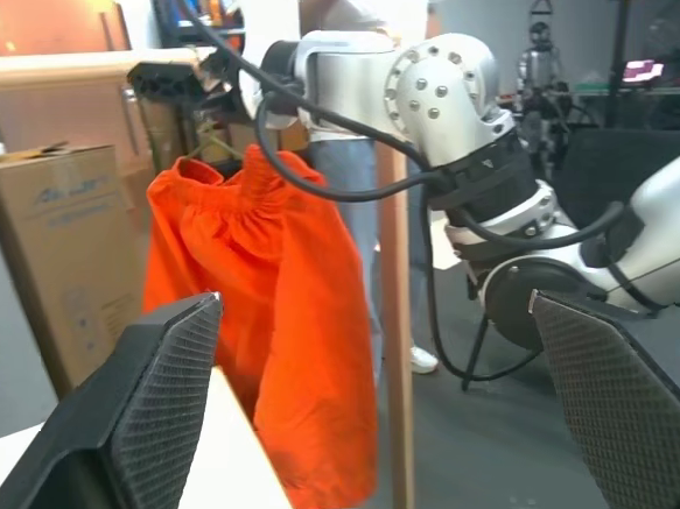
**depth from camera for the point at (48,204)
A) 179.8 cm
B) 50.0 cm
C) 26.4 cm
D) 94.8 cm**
D

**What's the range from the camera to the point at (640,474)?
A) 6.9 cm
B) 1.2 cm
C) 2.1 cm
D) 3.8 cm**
A

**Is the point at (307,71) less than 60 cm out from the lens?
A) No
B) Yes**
B

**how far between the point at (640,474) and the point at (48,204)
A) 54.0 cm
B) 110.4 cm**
B

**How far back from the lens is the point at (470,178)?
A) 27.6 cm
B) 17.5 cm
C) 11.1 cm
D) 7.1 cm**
A

